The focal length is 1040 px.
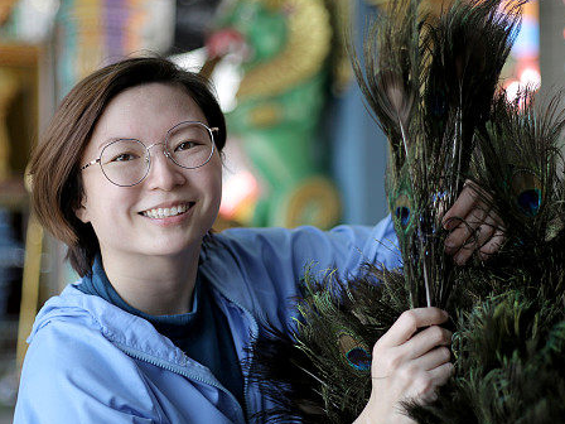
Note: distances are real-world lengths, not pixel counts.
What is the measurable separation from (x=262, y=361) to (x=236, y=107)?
257cm

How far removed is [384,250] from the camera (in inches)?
58.1

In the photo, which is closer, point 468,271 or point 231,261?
point 468,271

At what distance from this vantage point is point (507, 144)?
1.07 m

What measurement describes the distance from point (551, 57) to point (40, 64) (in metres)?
8.56

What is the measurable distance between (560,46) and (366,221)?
1.24 m

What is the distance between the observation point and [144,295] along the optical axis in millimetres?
1435

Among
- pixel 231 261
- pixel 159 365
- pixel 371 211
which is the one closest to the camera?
pixel 159 365

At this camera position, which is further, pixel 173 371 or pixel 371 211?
pixel 371 211

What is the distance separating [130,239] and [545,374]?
26.1 inches

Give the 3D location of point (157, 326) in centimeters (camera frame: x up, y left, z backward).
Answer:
(-16, 17, -143)

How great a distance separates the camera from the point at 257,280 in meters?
1.59

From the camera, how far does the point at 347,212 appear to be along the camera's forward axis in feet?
12.0

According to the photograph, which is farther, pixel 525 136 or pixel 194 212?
pixel 194 212

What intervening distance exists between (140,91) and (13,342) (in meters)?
9.35

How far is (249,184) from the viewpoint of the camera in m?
4.46

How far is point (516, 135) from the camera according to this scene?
108 cm

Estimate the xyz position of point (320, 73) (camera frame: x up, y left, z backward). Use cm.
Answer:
(49, -14, -365)

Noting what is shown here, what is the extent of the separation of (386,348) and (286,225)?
2722 mm

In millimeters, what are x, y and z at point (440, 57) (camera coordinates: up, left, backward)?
(157, -161, -1047)

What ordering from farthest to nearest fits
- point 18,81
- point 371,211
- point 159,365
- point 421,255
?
point 18,81 → point 371,211 → point 159,365 → point 421,255

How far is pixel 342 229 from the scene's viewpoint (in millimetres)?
1709

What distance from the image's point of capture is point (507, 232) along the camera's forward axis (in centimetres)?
108
